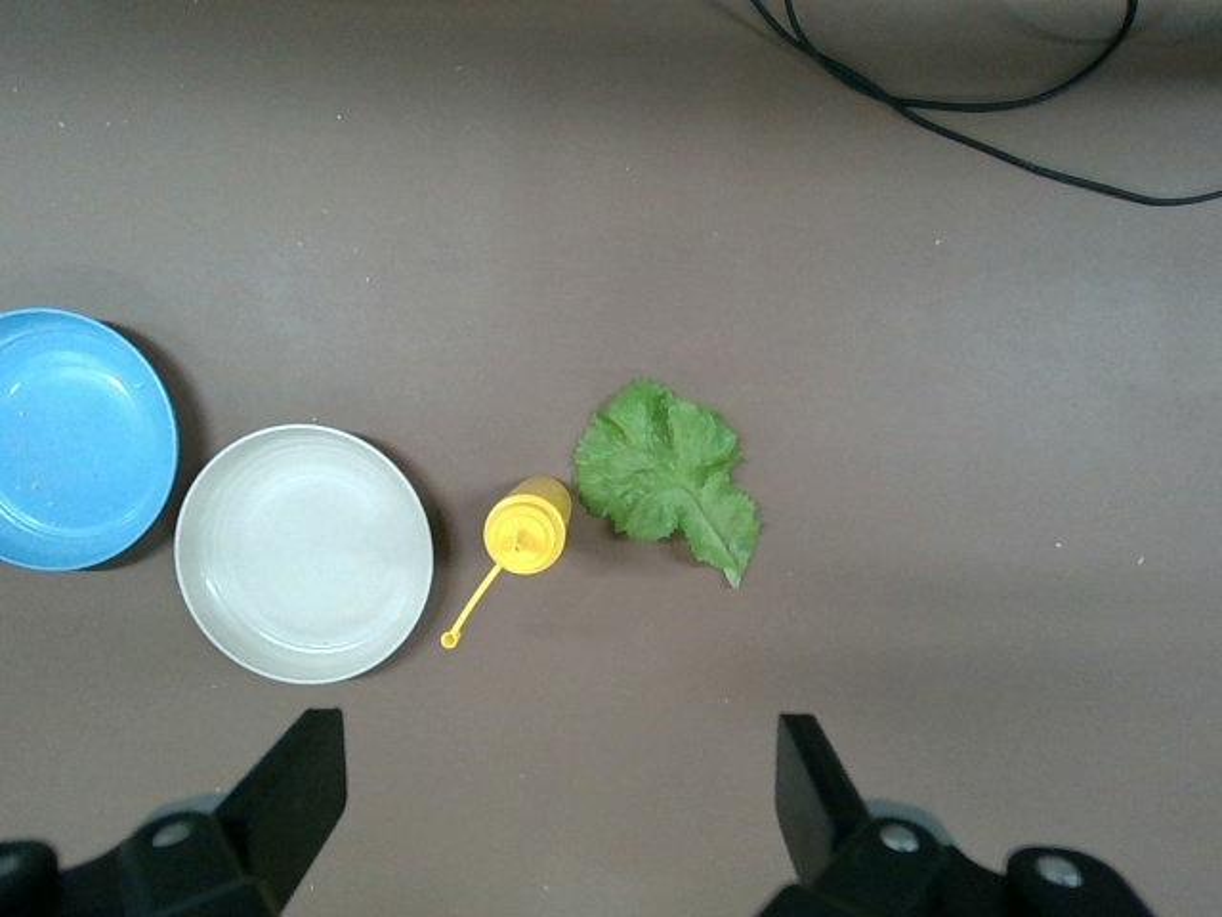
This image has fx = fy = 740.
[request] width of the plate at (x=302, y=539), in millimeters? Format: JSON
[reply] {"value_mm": 195}
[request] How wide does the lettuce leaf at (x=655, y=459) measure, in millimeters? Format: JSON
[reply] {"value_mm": 143}
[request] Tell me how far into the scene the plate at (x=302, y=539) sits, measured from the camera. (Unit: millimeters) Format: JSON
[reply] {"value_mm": 572}
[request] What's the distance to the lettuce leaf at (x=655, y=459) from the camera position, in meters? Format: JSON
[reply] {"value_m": 0.557}
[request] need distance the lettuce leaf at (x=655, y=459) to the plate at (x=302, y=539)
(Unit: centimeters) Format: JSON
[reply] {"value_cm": 28.1}
